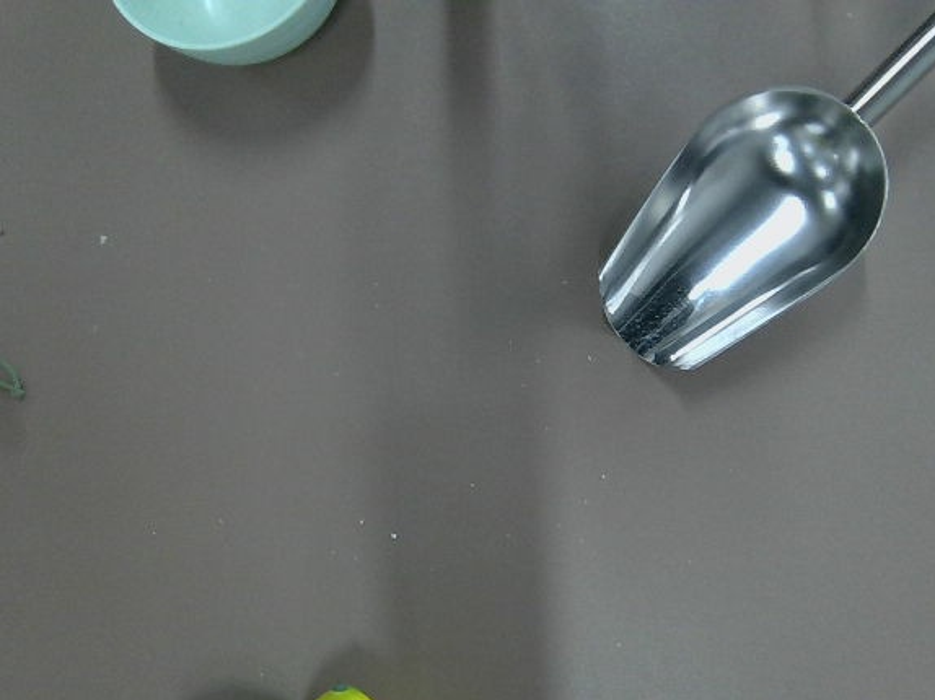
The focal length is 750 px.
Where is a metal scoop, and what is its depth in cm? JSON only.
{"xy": [766, 207], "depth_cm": 36.9}
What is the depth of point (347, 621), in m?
0.41
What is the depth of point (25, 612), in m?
0.44
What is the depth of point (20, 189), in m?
0.45
